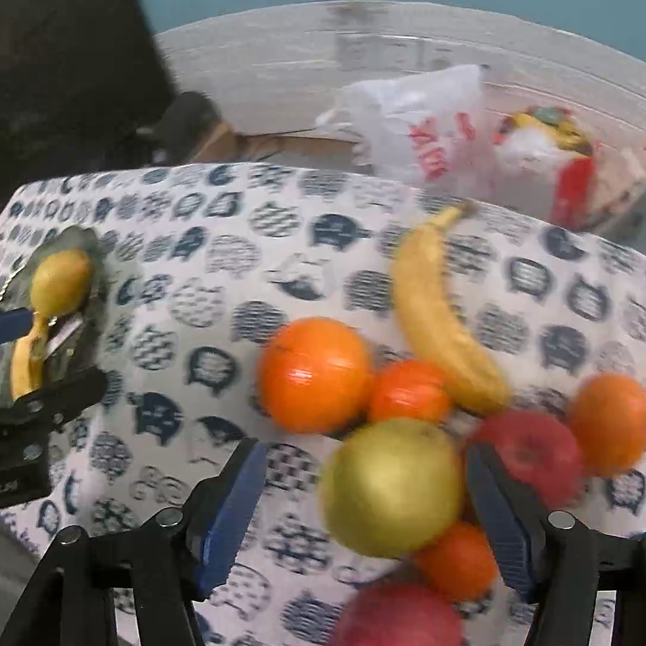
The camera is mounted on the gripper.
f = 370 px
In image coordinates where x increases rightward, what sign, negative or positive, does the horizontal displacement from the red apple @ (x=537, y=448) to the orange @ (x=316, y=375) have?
negative
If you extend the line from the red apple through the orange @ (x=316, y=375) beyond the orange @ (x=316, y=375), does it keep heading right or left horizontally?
left
